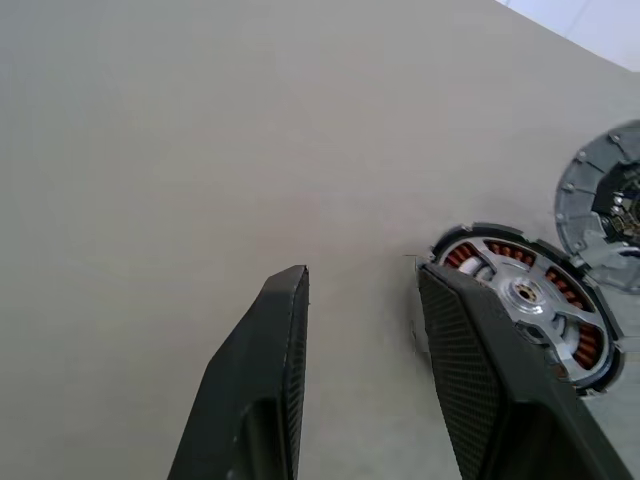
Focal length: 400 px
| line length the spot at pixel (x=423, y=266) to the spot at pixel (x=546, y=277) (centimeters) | 14 |
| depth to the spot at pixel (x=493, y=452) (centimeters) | 6 |
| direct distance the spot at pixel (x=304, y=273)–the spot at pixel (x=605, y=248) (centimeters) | 18 |
